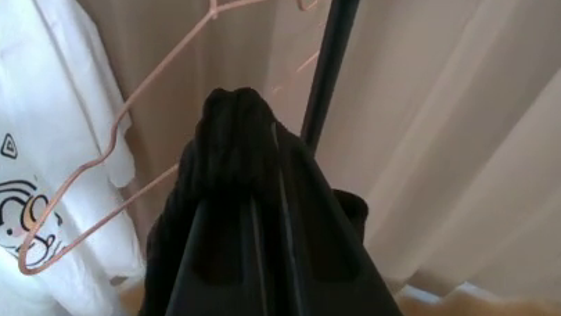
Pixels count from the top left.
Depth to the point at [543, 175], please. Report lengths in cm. 91.2 cm
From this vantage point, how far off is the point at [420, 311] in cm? 139.7 cm
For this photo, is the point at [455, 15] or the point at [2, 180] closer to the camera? the point at [2, 180]
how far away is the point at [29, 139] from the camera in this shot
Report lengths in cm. 53.8 cm
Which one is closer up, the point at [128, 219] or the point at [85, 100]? the point at [85, 100]
